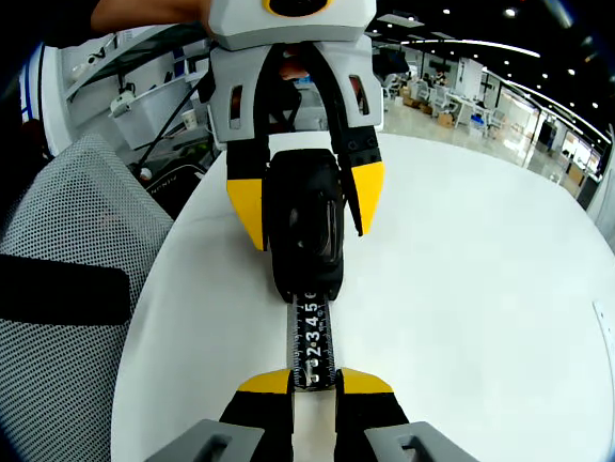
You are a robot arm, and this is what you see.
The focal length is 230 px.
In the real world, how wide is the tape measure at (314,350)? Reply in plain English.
The breadth of the tape measure at (314,350) is about 2.3 cm.
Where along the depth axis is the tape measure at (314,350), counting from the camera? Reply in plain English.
Looking through the camera, the tape measure at (314,350) is about 12.4 cm away.
